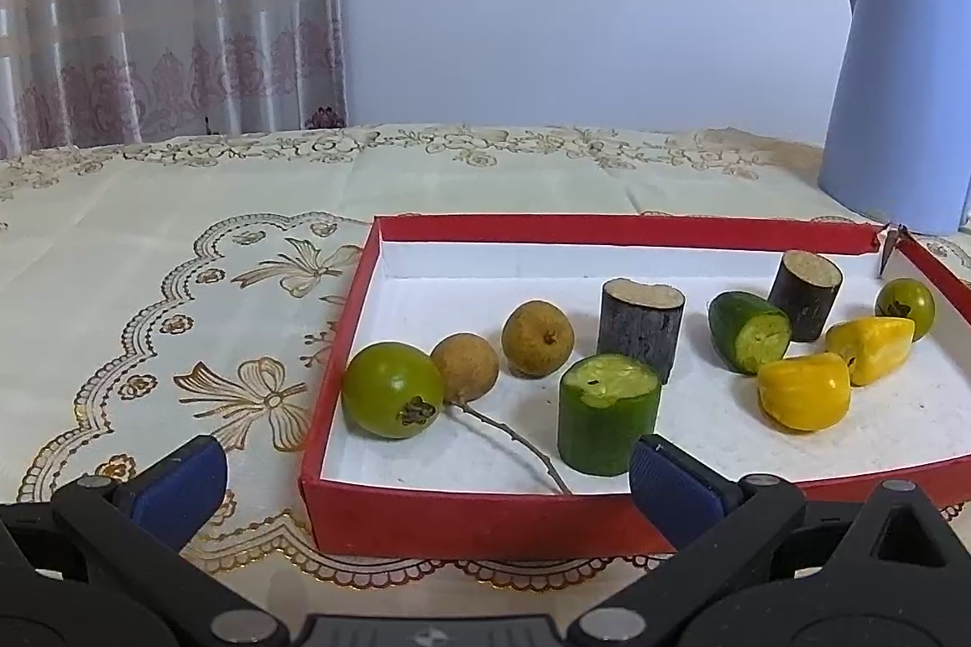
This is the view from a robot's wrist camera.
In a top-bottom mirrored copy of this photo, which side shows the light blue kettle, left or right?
right
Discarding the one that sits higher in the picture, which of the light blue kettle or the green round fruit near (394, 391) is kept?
the green round fruit
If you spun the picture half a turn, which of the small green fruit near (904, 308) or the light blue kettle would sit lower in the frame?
the light blue kettle
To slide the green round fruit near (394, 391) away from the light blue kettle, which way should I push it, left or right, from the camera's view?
left
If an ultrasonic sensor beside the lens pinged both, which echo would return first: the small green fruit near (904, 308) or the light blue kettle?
the small green fruit
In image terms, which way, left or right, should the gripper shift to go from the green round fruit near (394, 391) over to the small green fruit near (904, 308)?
right
